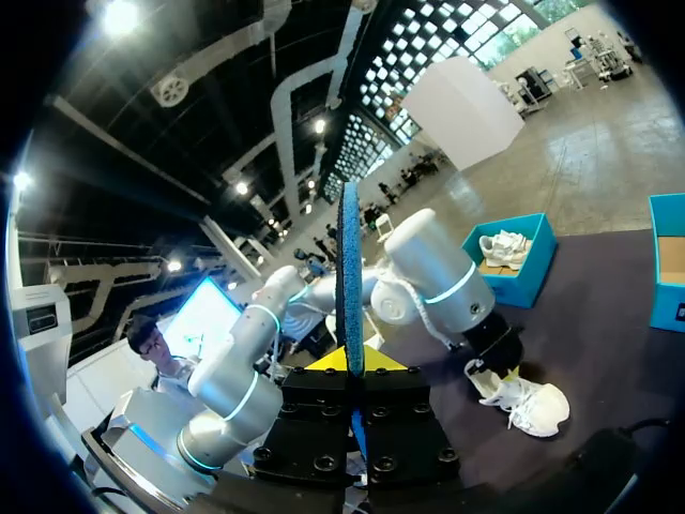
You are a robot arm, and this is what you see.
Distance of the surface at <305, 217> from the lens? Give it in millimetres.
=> ~7780 mm.
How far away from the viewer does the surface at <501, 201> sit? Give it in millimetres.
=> ~2777 mm.
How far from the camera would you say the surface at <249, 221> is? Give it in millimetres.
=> ~7636 mm.
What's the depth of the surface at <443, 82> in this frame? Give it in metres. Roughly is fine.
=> ~3.91 m.
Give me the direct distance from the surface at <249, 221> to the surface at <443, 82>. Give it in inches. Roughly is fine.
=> ~304 in.
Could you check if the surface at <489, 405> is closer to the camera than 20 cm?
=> Nope.
